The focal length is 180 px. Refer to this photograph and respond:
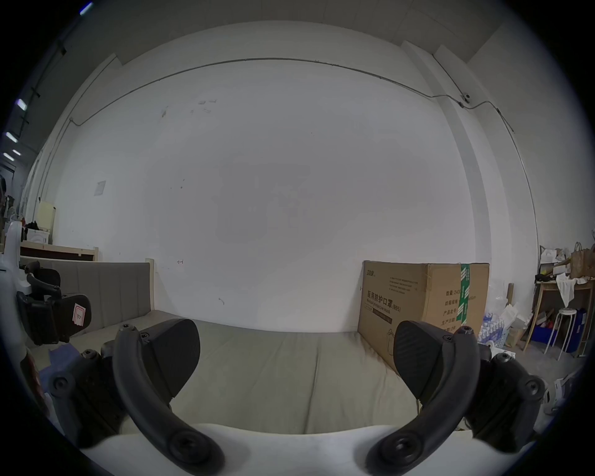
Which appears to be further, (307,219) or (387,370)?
(307,219)

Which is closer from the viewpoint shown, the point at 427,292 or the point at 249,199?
the point at 427,292

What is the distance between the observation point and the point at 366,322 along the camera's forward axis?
95.0cm

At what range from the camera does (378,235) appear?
3.651 ft

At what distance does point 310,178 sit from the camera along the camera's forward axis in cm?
113.4

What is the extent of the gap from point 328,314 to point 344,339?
20.0 centimetres

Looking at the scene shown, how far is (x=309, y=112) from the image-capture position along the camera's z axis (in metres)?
1.20

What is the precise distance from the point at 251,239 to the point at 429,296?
3.250 ft

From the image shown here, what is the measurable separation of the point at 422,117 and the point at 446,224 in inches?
45.72

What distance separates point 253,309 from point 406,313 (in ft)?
2.85

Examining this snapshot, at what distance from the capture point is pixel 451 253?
1.11m

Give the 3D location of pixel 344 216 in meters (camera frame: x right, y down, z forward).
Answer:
(0.308, -0.141, 1.116)

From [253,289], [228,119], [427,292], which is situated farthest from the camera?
[228,119]

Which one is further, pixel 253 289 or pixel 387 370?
pixel 253 289

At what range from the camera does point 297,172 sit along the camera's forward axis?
1.14 metres

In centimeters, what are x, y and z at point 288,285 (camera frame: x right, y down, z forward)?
(-5.5, 29.4, 106.2)

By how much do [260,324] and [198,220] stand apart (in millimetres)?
808

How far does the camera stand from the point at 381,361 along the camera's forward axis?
0.65 meters

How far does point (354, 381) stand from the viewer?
52.3 cm

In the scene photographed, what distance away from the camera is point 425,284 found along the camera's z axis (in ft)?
1.72

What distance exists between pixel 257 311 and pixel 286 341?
0.27 m

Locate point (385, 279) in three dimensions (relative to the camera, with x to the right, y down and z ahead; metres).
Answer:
(0.456, 0.214, 0.823)

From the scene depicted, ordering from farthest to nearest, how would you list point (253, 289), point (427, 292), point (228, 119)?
point (228, 119) → point (253, 289) → point (427, 292)
